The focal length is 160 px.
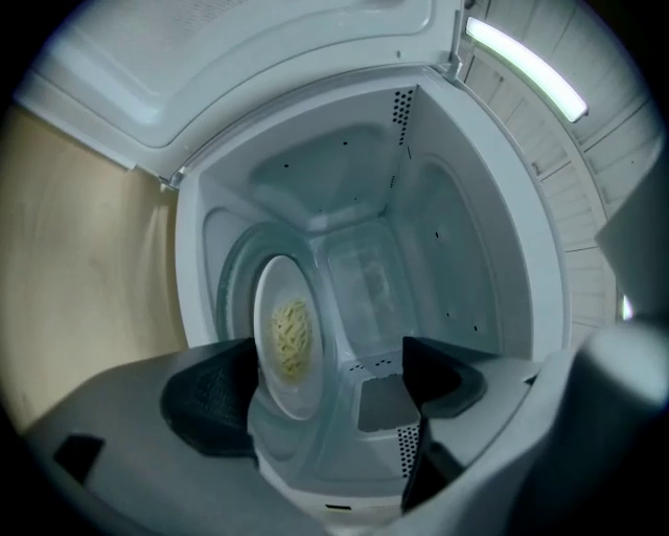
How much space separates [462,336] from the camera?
15.3 cm

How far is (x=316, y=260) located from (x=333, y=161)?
0.680 ft

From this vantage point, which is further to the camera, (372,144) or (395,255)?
(395,255)

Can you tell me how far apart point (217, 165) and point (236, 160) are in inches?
0.61

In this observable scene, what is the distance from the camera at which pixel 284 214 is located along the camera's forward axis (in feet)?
0.70

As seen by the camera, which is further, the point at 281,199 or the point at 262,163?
the point at 281,199

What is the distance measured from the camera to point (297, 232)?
273 millimetres

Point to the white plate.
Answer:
[270, 366]

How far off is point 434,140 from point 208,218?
179mm

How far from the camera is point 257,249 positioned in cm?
15.2

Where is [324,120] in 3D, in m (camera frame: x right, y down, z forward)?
(-0.007, -0.103, 0.089)

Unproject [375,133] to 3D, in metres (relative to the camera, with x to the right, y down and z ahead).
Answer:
(0.036, -0.116, 0.112)

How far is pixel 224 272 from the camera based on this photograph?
10.5 cm

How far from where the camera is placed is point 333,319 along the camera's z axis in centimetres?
33.1

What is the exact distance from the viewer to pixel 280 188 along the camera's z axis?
16.7cm

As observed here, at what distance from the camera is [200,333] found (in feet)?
0.26

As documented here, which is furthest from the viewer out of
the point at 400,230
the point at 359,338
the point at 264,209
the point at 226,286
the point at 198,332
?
the point at 359,338

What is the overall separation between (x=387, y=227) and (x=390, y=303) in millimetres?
155
